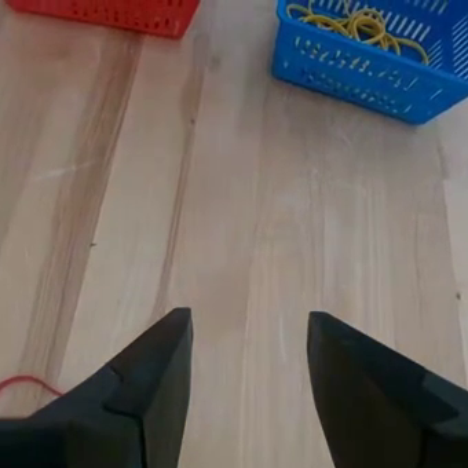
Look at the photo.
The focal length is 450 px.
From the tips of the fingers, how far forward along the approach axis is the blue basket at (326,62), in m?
around 0.233 m
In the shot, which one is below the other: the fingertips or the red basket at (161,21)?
the fingertips
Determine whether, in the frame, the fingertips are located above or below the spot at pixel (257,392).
above
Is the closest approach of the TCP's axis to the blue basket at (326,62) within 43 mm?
no
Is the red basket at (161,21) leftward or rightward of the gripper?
left
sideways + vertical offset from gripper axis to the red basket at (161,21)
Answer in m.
left 0.046 m, then up 0.096 m
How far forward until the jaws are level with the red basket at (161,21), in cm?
around 25.2 cm
